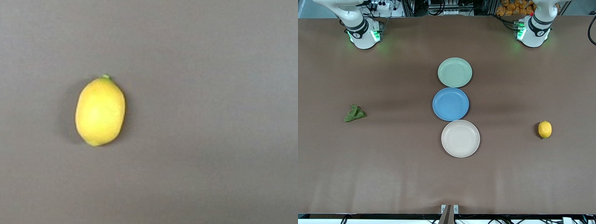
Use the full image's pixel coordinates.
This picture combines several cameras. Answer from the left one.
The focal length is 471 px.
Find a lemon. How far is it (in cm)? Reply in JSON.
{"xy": [101, 110], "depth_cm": 59.3}
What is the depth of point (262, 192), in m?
0.651
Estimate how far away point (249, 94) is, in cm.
64.7
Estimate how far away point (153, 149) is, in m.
0.650
